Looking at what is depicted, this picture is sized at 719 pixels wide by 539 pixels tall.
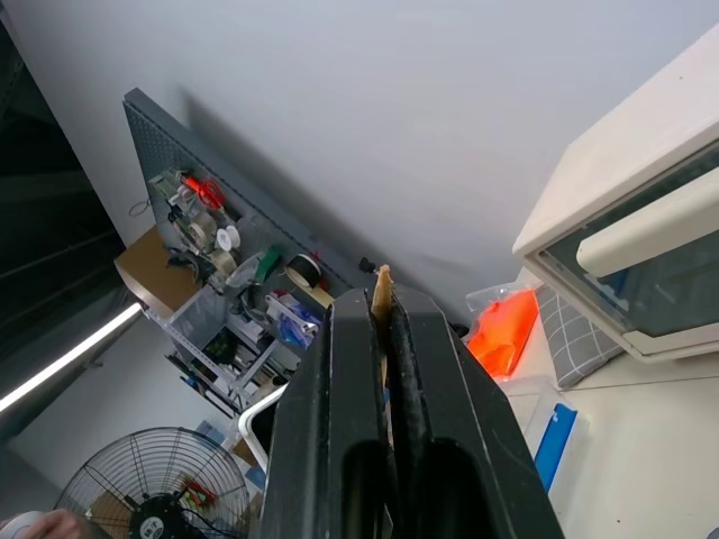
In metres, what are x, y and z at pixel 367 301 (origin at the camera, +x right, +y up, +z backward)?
(0.003, -0.006, -0.085)

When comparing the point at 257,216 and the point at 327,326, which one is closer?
the point at 327,326

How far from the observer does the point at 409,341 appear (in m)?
0.074

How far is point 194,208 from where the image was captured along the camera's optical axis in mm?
1382

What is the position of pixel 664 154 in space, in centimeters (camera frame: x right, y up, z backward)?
(19.6, 7.3, -27.7)

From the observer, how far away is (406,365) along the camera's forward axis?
0.232 feet

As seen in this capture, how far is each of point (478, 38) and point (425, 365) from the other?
0.766 metres

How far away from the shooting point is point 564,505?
1.373 ft

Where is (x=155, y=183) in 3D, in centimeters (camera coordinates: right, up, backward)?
(-61.7, 26.7, -137.2)

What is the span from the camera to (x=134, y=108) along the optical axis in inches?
50.05

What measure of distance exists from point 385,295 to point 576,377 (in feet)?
1.709

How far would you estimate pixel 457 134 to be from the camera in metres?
0.855

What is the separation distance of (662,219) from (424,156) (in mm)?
700

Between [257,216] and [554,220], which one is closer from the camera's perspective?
[554,220]

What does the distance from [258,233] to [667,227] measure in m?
1.152

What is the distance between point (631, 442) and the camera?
0.405 m

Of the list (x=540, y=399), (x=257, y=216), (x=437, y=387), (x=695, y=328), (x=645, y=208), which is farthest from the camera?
(x=257, y=216)

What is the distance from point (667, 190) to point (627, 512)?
0.855ft

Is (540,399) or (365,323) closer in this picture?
(365,323)

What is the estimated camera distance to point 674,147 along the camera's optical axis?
0.891ft

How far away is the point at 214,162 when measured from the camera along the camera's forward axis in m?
1.259

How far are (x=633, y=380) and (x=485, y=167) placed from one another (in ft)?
1.698

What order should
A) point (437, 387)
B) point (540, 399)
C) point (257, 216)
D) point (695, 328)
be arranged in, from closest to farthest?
1. point (437, 387)
2. point (695, 328)
3. point (540, 399)
4. point (257, 216)
